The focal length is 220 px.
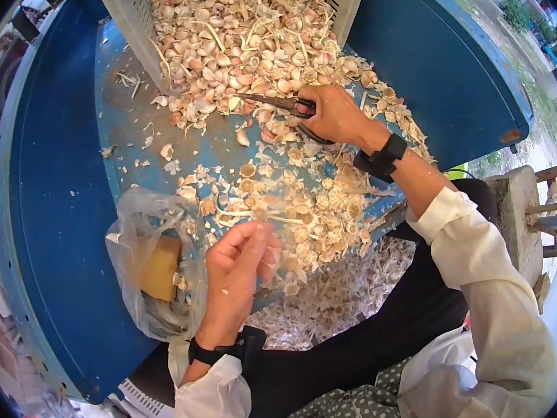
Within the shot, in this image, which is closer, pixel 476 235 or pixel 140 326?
pixel 476 235

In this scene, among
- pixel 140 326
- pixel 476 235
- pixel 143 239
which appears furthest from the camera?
pixel 143 239

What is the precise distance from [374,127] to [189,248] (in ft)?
1.057

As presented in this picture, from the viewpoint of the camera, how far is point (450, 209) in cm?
20.2

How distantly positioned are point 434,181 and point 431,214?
44mm

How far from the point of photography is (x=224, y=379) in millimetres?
202

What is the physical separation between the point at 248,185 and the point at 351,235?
0.181 meters

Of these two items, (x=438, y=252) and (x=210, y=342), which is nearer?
(x=210, y=342)

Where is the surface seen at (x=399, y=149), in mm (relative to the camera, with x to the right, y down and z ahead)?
(148, -72, 234)

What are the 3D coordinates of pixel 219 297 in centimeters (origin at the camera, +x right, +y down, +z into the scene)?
(-6.2, 9.2, 21.1)

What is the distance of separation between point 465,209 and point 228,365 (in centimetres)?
33.9

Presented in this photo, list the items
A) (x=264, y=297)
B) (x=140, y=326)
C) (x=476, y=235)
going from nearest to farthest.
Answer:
1. (x=476, y=235)
2. (x=140, y=326)
3. (x=264, y=297)

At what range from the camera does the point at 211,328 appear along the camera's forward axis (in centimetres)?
20.5

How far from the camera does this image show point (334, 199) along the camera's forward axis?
1.117ft

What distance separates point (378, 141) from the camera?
0.245m

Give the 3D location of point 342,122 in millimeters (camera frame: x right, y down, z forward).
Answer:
(82, -112, 259)

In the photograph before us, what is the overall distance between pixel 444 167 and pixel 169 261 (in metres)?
0.517

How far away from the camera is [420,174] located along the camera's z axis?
0.229 metres

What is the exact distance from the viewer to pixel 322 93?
0.262 metres

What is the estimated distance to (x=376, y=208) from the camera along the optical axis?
349 mm

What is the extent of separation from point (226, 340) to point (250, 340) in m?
0.045

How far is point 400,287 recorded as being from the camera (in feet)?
1.155

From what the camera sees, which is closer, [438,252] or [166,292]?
[438,252]
